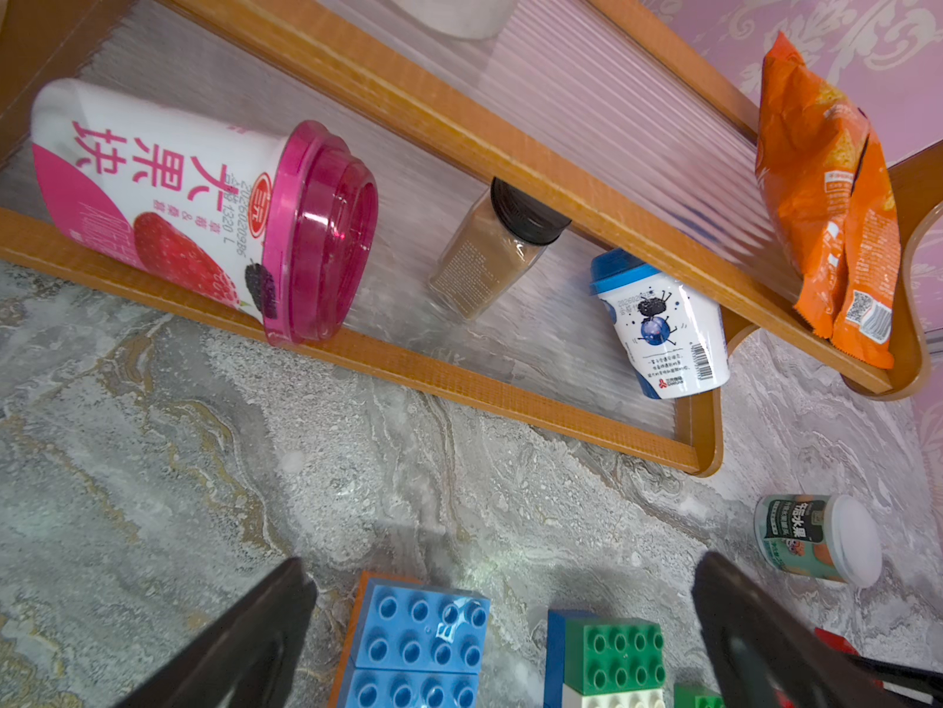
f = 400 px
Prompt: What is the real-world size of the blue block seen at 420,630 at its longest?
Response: Approximately 65mm

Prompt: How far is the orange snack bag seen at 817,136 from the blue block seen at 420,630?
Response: Approximately 302mm

